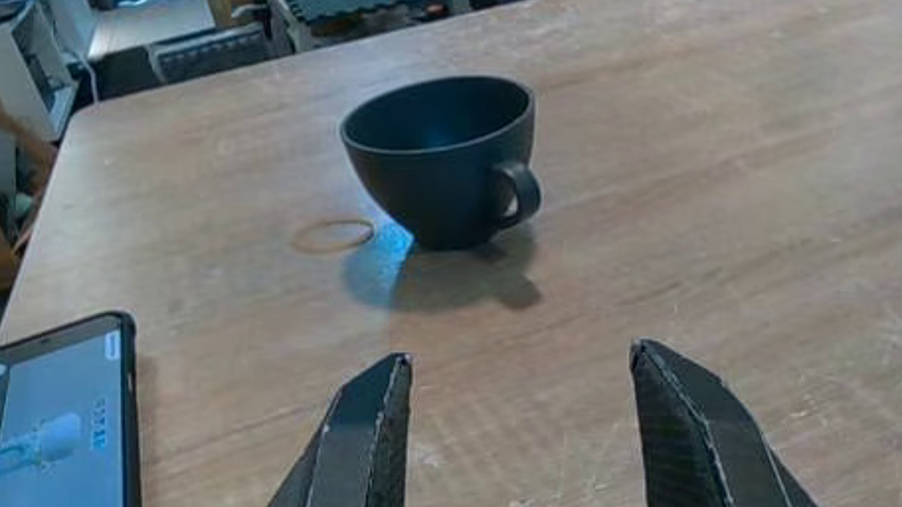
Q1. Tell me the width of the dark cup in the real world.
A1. 8.7 cm

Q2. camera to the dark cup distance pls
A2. 35.2 cm

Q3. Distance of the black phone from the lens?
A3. 28.8 cm

